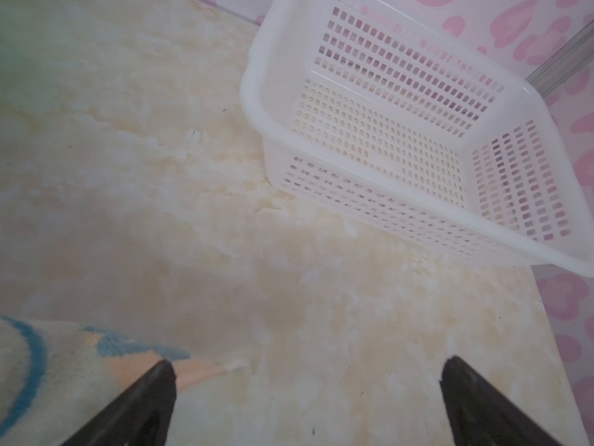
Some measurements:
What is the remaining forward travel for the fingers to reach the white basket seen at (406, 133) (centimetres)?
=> 33.7 cm
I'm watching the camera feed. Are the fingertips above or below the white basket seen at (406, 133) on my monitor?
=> below
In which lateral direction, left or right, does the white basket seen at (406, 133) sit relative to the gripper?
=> right
